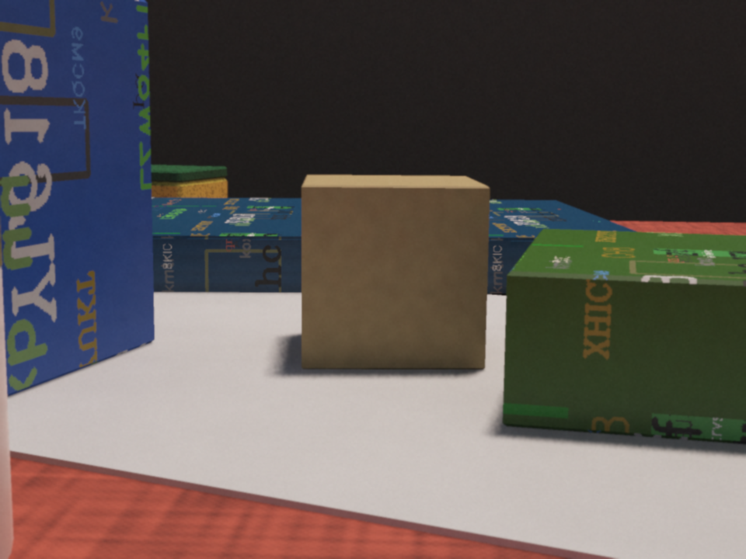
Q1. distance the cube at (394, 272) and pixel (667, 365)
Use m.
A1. Taking depth into account, the cube at (394, 272) and pixel (667, 365) are 0.074 m apart.

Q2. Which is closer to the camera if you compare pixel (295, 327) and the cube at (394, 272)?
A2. Depth-wise, of pixel (295, 327) and the cube at (394, 272), the nearer is the cube at (394, 272).

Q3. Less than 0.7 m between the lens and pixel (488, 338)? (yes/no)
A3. Yes

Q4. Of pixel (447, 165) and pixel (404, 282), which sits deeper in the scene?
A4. Looking at pixel (447, 165) and pixel (404, 282), the one further back is pixel (447, 165).

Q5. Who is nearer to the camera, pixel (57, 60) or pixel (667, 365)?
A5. Of pixel (57, 60) and pixel (667, 365), the camera is closer to pixel (667, 365).

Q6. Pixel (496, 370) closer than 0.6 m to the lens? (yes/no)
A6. Yes

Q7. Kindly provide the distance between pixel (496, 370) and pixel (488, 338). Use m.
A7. In the real scene, pixel (496, 370) and pixel (488, 338) are separated by 0.038 m, point to point.

